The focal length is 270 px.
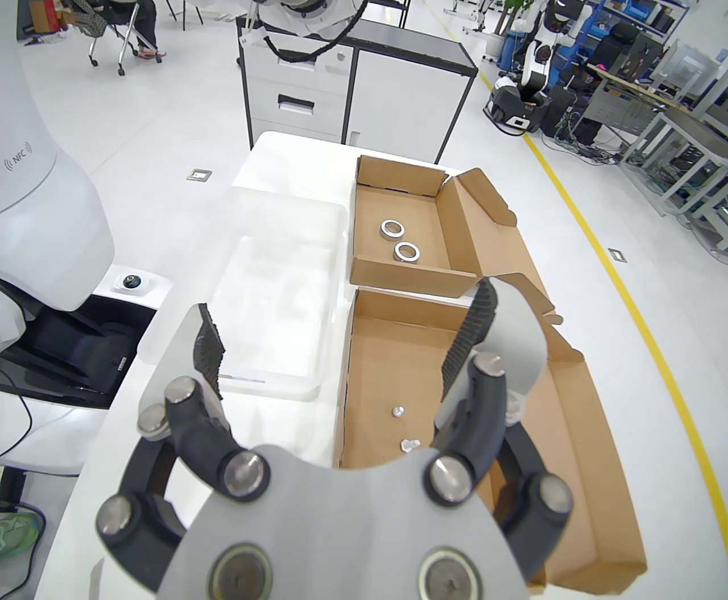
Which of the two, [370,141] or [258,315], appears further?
[370,141]

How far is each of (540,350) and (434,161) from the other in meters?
1.11

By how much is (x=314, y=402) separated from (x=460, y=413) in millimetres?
320

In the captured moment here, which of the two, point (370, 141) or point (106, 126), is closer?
point (370, 141)

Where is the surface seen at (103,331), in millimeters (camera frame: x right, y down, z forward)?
(-710, 118, 777)

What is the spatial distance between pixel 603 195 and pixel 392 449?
345.8cm

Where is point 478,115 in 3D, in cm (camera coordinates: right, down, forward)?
(150.6, -204.6, 303.5)

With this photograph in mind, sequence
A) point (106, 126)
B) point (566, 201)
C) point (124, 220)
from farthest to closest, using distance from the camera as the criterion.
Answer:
point (566, 201)
point (106, 126)
point (124, 220)

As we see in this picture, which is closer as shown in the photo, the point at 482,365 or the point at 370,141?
the point at 482,365

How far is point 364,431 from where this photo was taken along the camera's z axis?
0.35 metres

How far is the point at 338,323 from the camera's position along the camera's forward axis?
0.43m

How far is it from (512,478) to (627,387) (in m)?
1.90

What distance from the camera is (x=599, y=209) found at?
7.521ft

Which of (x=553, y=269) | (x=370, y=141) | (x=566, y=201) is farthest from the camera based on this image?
(x=566, y=201)

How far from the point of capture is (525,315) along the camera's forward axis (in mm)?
87

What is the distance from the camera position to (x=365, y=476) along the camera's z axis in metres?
0.06

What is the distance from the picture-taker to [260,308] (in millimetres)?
427

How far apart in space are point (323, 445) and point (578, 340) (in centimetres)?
167.3

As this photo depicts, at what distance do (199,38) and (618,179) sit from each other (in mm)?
5232

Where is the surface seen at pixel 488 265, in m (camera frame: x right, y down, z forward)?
(0.258, -0.047, 0.495)

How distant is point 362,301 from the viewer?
415 millimetres

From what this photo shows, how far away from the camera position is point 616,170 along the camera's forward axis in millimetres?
2959

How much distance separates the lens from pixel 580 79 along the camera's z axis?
3.31m
